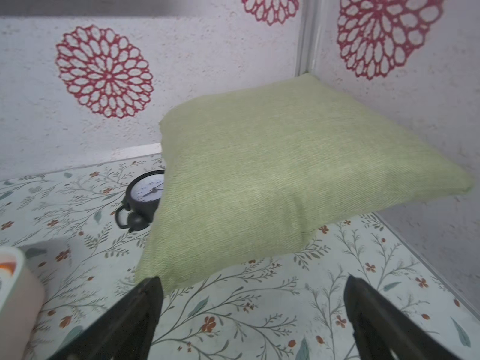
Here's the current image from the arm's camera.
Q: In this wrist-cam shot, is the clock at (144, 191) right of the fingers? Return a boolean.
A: False
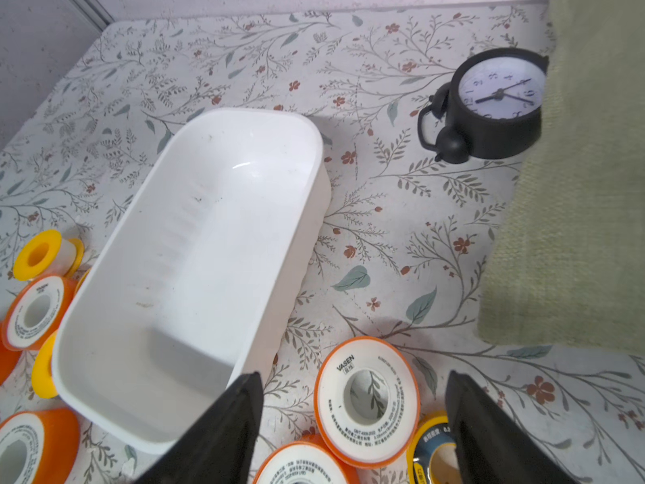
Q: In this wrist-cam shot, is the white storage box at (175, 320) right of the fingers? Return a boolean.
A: False
